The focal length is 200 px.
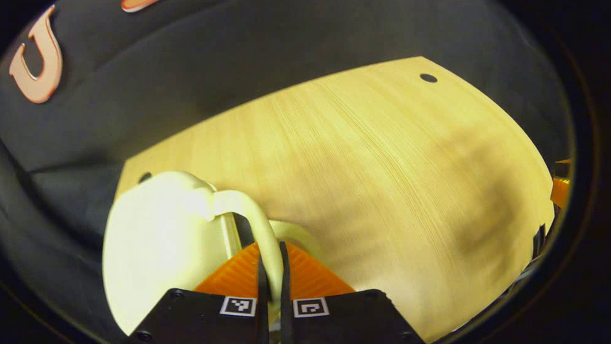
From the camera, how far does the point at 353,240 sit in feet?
0.779

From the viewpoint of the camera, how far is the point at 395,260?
0.678 feet

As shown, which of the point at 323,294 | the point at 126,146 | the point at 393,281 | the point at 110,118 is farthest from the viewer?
the point at 126,146

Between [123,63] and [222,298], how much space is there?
0.417 metres

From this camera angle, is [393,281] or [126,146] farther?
[126,146]

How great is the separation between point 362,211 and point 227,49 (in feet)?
1.224

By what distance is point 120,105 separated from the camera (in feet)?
0.814

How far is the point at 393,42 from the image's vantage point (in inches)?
14.33

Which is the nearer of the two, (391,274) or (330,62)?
(391,274)

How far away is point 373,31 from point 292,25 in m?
0.198

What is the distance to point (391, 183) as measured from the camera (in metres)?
0.263

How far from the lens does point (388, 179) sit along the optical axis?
267mm

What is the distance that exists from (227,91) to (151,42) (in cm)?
19.9

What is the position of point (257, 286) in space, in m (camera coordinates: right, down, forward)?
(-0.020, 0.064, 0.079)

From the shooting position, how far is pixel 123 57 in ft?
0.566

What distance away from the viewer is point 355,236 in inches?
9.47

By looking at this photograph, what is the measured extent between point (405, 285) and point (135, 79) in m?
0.565

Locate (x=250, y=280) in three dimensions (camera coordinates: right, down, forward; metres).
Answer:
(-0.025, 0.063, 0.084)

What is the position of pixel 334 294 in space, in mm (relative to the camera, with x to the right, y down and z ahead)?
(16, 65, 75)

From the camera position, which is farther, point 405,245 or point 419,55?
point 419,55

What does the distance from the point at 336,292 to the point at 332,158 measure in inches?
9.82

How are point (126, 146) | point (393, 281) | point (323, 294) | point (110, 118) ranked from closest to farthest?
point (323, 294) < point (393, 281) < point (110, 118) < point (126, 146)

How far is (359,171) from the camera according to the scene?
287 millimetres
